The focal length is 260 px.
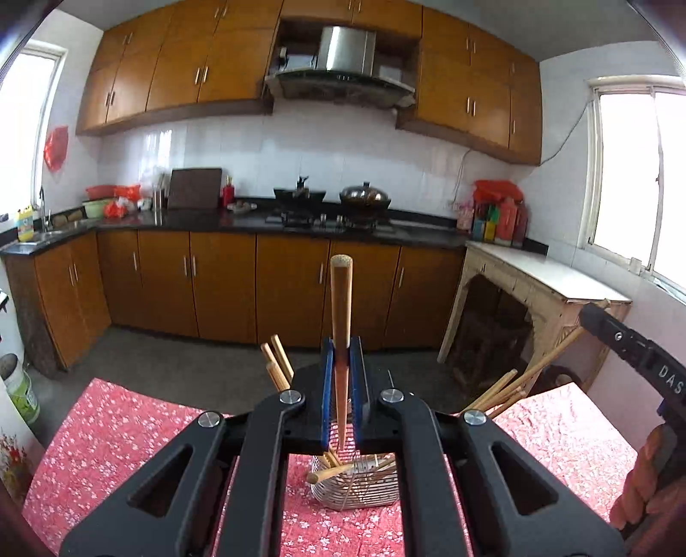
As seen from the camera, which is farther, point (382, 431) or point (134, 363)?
point (134, 363)

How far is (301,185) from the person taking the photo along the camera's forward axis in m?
1.42

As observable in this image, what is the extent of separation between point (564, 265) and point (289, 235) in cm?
174.8

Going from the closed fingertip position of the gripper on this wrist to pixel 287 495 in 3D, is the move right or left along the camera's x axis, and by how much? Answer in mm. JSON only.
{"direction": "left", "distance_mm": 75}

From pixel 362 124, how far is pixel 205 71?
1137mm

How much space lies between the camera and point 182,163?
5.132 feet

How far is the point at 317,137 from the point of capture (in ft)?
5.37

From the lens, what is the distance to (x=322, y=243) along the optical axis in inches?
52.33

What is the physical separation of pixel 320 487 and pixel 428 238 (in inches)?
55.41

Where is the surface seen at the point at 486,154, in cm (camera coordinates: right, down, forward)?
(118.3, -101.9, 176.7)

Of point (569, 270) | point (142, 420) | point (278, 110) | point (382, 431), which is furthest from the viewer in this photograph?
point (278, 110)

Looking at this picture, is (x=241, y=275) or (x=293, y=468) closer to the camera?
(x=293, y=468)

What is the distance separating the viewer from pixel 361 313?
150.7cm

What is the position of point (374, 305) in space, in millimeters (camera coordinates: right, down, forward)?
(186, 155, 1498)

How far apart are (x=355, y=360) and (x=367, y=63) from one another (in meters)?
1.76

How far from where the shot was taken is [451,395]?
1.30 m

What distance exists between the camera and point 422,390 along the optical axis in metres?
1.33

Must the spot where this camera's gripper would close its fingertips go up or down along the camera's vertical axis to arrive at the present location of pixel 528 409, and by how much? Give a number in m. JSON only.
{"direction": "down", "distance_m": 0.269}

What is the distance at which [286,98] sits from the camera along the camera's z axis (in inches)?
58.40

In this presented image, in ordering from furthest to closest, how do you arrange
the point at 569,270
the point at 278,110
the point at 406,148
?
the point at 406,148 > the point at 278,110 > the point at 569,270

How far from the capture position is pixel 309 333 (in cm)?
152.3

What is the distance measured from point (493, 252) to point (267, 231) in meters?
1.16

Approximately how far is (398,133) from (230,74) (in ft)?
3.98

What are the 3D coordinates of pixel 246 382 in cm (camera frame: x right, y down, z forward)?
(-50.5, 54.9, 125.7)

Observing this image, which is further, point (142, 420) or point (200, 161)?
point (200, 161)

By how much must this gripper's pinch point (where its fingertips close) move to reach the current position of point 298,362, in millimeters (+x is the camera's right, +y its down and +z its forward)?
(-253, 454, 1338)

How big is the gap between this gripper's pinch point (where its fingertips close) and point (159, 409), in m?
0.44
